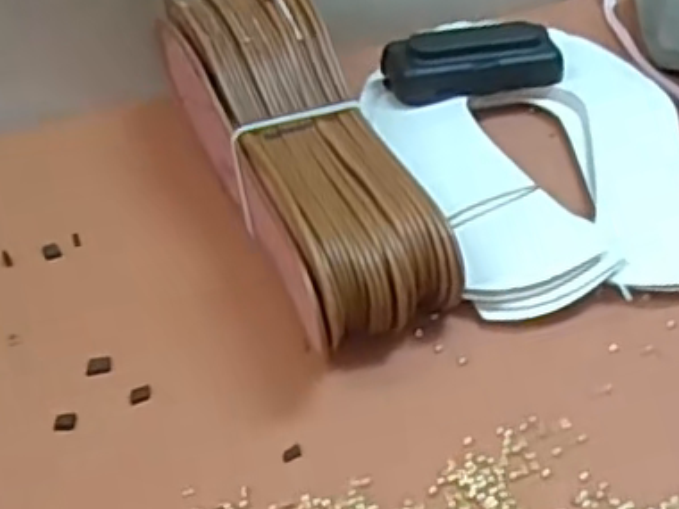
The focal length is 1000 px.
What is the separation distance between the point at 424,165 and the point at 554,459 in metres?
0.183

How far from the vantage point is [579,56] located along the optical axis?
615 mm

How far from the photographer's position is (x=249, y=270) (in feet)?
1.676

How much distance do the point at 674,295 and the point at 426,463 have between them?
0.160m

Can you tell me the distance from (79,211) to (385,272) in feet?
0.616

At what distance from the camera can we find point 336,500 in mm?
411

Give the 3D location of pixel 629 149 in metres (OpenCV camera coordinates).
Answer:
(0.162, -0.059, 0.553)

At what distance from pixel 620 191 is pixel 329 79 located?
0.165m

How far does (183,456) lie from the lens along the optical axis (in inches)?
16.86

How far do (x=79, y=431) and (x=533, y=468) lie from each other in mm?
196

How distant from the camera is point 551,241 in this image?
49.6 centimetres

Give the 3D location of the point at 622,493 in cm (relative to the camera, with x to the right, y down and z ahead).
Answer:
(11.7, 9.9, 41.4)

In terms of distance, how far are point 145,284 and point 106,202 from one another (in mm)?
65

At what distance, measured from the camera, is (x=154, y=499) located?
0.412 meters

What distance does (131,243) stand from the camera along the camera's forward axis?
0.524 m

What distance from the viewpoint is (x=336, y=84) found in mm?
521

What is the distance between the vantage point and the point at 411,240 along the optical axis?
453 mm

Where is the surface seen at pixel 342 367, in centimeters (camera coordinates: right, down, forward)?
(0.1, 5.2, 46.3)
